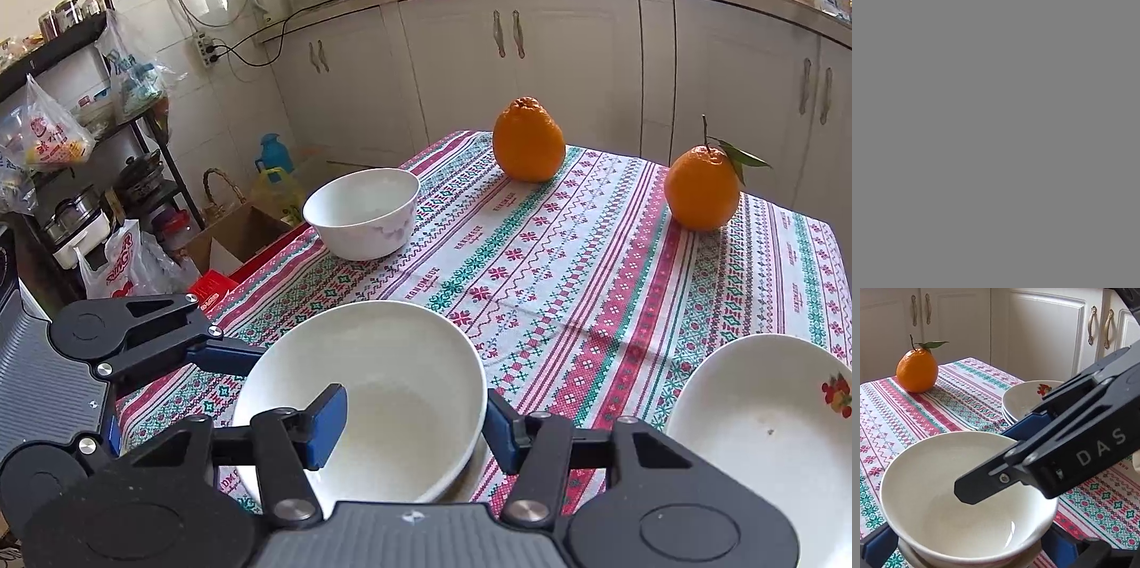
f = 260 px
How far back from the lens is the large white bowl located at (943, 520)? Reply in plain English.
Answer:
Roughly 16.9 centimetres.
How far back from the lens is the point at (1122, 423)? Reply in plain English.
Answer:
Roughly 8.9 centimetres.
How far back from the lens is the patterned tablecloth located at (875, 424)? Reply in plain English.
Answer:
Roughly 37.0 centimetres.
